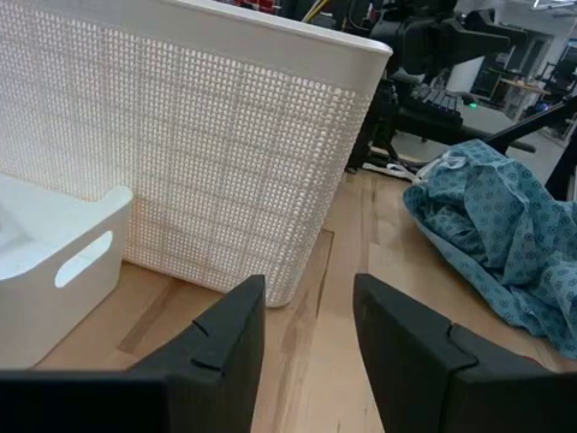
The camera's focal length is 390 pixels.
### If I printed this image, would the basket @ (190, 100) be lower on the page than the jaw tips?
No.

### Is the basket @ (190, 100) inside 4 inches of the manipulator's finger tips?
no

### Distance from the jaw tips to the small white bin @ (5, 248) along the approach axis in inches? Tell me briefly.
Roughly 8.1 inches.

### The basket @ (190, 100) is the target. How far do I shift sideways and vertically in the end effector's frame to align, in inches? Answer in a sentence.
It's 2.7 inches left and 1.7 inches up in the gripper's frame.

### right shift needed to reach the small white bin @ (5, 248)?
no

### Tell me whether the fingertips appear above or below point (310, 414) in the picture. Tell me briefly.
The fingertips appear above point (310, 414) in the picture.

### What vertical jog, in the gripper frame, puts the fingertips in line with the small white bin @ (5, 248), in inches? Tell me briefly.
Move 3.2 inches down.

